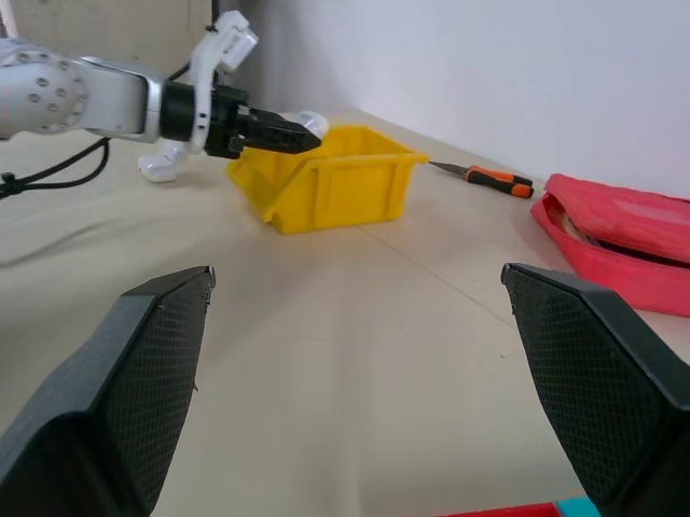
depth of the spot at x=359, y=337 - 319 millimetres
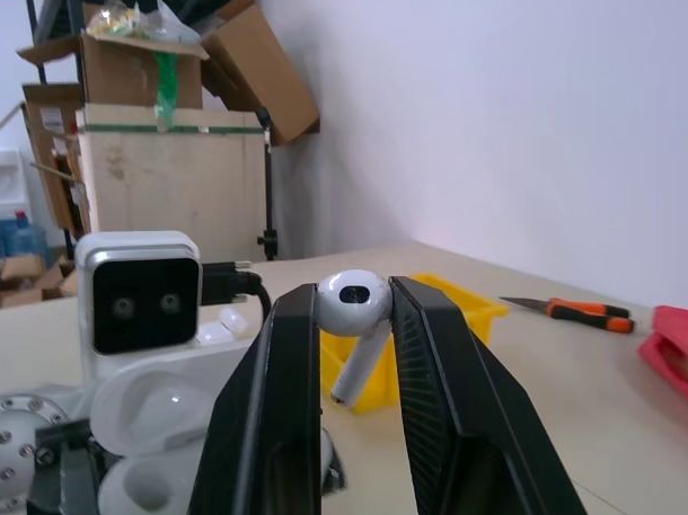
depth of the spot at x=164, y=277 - 169 millimetres
